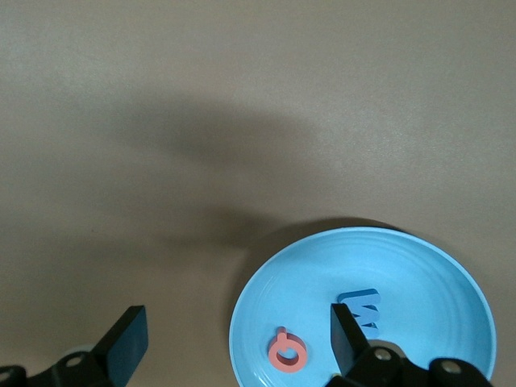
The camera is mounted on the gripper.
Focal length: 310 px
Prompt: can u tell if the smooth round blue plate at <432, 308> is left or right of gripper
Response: right

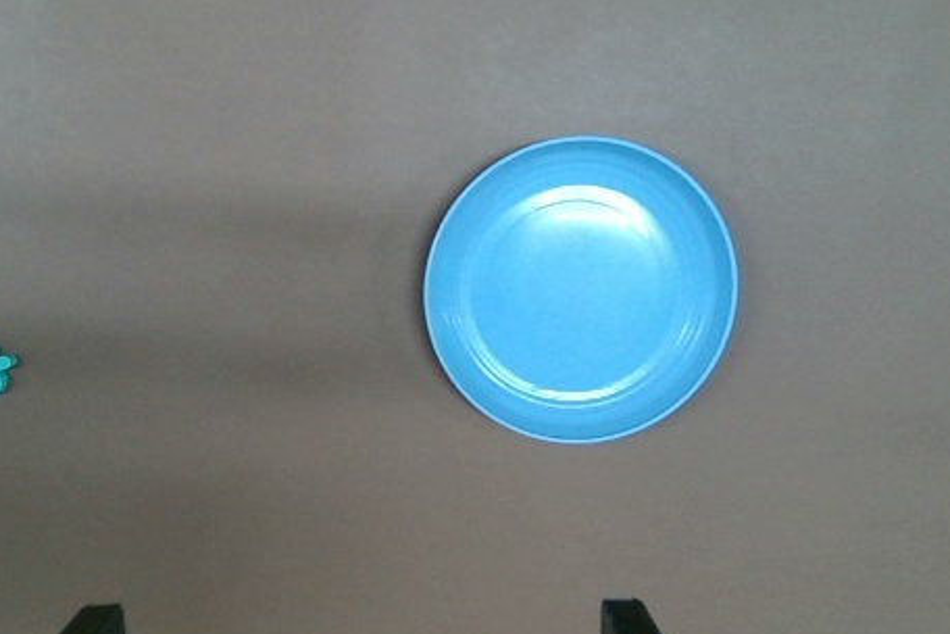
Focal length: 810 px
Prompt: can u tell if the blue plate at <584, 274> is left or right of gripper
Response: right

